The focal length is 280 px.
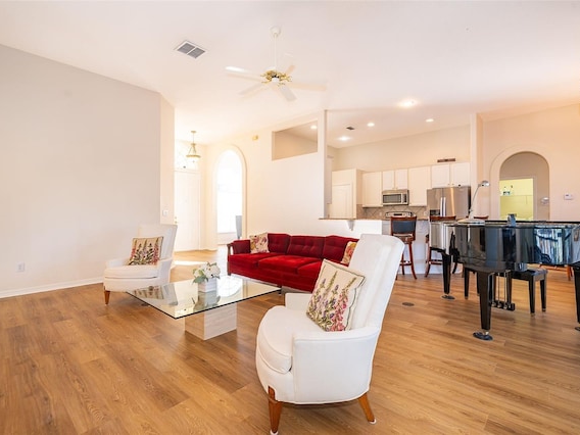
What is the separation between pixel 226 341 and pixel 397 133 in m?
6.79

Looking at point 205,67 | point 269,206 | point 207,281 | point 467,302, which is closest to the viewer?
point 207,281

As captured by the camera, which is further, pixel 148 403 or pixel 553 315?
pixel 553 315

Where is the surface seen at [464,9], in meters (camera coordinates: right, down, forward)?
(1.81, -2.16, 2.86)

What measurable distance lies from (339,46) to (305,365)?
3.65 meters

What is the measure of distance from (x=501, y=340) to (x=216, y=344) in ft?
8.36

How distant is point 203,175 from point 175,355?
6976 mm

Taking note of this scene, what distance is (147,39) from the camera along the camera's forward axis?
11.4 ft

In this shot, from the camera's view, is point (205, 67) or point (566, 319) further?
point (205, 67)

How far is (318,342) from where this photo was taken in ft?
4.30

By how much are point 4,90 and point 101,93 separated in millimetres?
1139

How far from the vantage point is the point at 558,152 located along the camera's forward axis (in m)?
5.51

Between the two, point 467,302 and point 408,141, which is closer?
point 467,302

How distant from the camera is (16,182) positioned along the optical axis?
3.87 meters

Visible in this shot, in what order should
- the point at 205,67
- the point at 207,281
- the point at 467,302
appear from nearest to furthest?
1. the point at 207,281
2. the point at 467,302
3. the point at 205,67

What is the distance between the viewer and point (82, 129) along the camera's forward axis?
440cm

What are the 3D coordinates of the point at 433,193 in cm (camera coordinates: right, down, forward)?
(332, -55, 636)

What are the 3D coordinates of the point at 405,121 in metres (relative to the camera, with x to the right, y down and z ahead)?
(2.66, -2.21, 6.32)

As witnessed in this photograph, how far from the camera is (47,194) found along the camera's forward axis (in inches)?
162

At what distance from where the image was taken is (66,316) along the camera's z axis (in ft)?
10.1

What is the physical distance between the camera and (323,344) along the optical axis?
1314 millimetres

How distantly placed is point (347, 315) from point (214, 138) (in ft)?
23.8

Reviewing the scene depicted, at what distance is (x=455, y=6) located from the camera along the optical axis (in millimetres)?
2817
